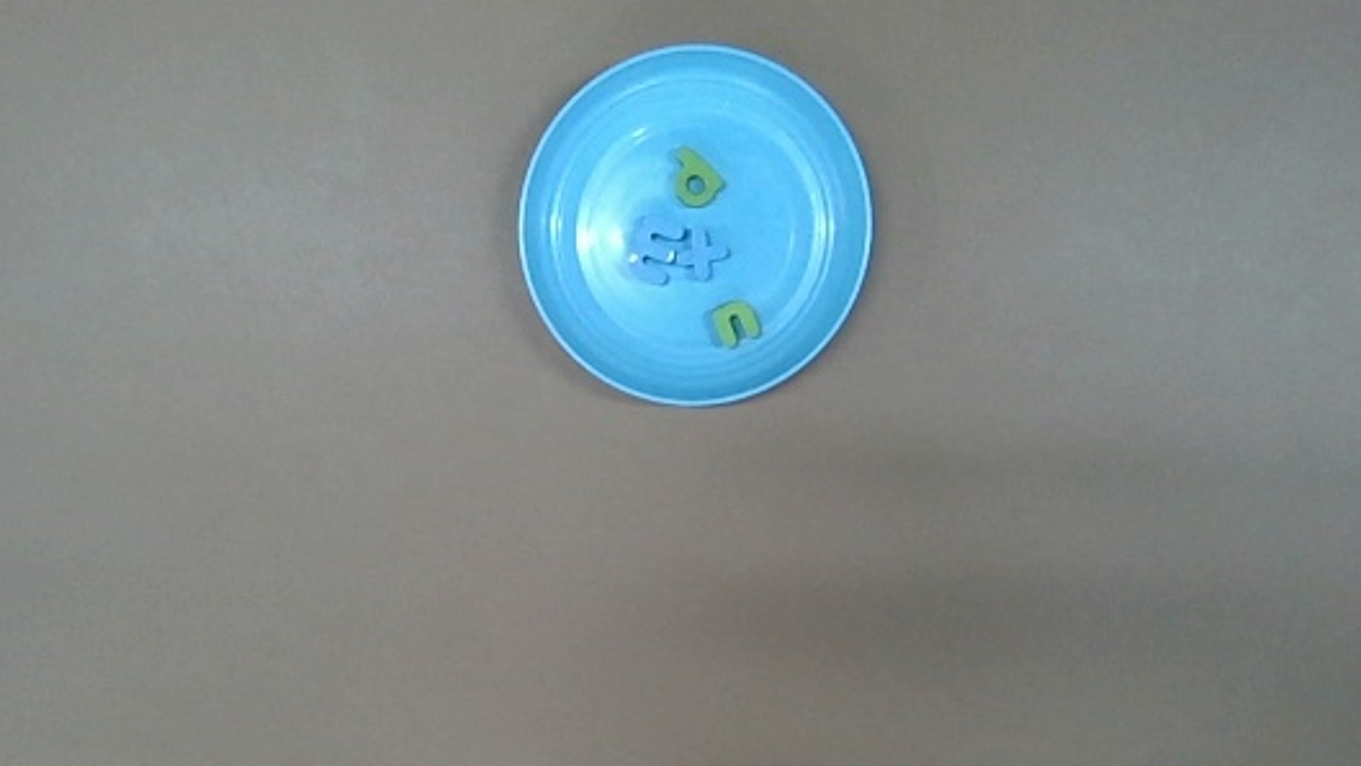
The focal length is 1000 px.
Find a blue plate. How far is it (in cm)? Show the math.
Position in the image: (695, 194)
Opposite edges: (697, 47), (697, 404)
Size in pixels = 404 - 47 = 357 px
Actual size ~ 19.8 cm
Depth = focal length * actual size / size in pixels = 1000 * 19.8 / 357 = 55.5 cm
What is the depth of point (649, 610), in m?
0.626
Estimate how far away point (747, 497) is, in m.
0.613
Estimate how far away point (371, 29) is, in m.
0.574
